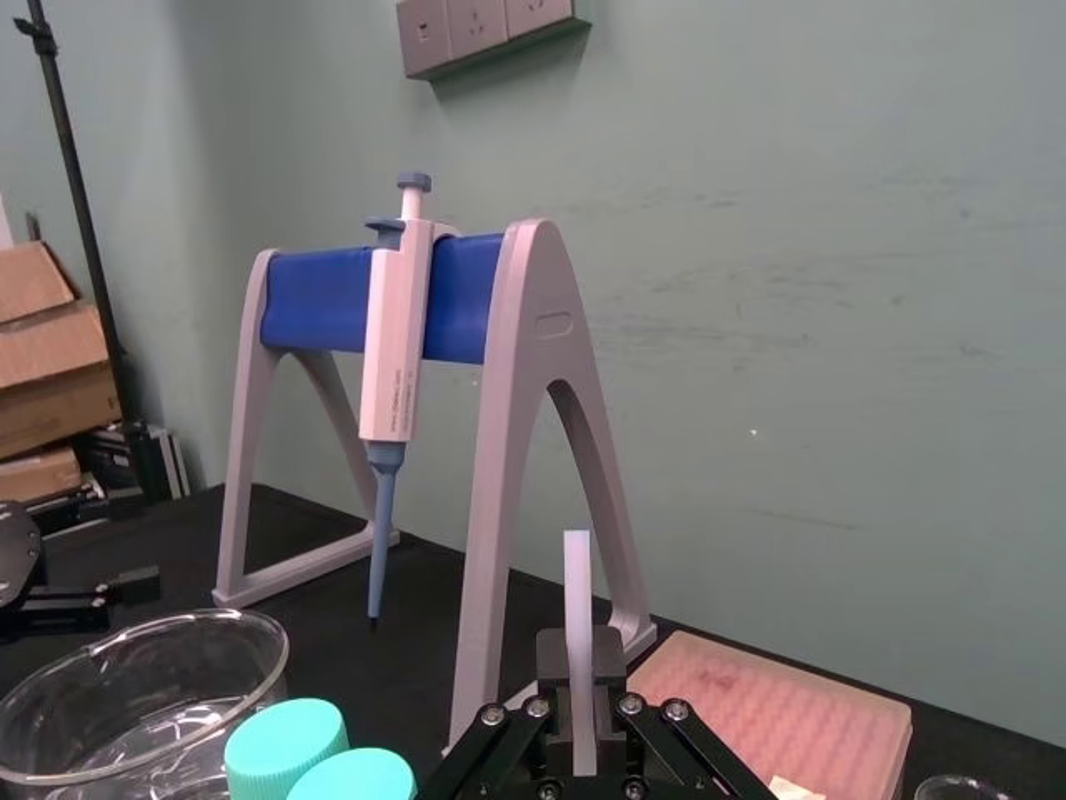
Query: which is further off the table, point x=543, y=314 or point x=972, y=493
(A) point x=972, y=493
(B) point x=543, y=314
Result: (B)
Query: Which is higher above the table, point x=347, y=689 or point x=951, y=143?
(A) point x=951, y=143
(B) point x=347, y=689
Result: (A)
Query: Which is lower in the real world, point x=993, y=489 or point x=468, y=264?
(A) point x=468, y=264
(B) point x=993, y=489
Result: (B)
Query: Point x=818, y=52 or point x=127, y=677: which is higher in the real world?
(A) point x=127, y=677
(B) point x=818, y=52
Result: (B)
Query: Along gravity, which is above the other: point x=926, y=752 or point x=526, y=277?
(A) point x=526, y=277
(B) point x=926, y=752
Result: (A)
